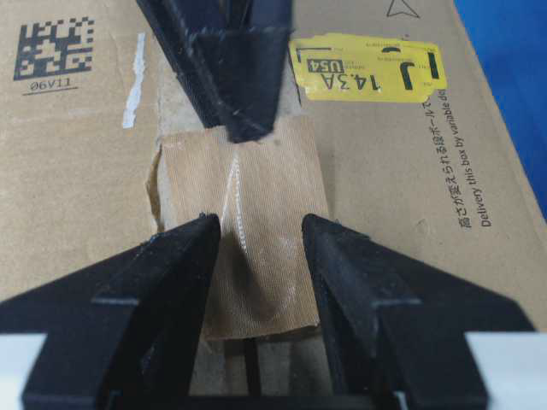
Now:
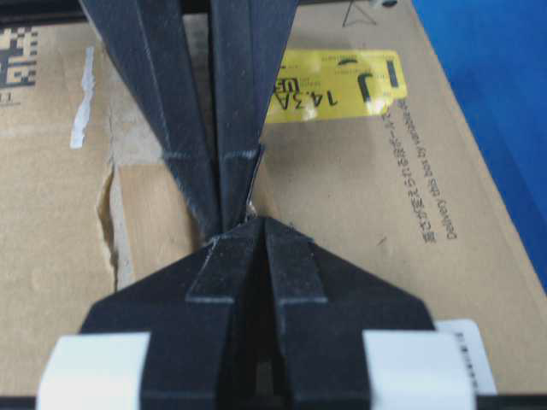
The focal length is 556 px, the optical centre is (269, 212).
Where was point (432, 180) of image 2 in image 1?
[469, 169]
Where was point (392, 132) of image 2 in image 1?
[432, 121]
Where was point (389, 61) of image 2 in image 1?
[430, 53]
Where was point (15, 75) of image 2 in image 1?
[73, 61]
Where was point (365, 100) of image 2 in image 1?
[407, 87]
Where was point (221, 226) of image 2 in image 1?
moved
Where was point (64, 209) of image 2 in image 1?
[117, 185]
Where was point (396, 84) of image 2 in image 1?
[436, 76]
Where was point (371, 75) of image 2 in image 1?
[413, 64]
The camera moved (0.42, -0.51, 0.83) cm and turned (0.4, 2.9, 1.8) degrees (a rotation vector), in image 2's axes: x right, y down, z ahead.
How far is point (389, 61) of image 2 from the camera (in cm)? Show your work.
In image 1: (430, 53)
Lens distortion: small
Corrected for the turn = (430, 53) rotated by (-0.4, -2.9, -1.8) degrees = (395, 55)
Parallax in x = 395 - 389 = 6 px, too small to triangulate
Depth ≈ 20.6 cm
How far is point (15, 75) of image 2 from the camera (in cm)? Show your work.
In image 1: (73, 61)
Lens distortion: small
Corrected for the turn = (73, 61) rotated by (-0.4, -2.9, -1.8) degrees = (36, 69)
Parallax in x = 36 - 15 = 21 px
Pixels from centre = 36 - 269 = -233 px
Depth = (focal length × move right - pixels from centre × move ahead) / parallax = (556 × 0.42 - (-233) × 0.83) / 21 = (233.52 - (-193.39)) / 21 = 426.91 / 21 = 20.3 cm
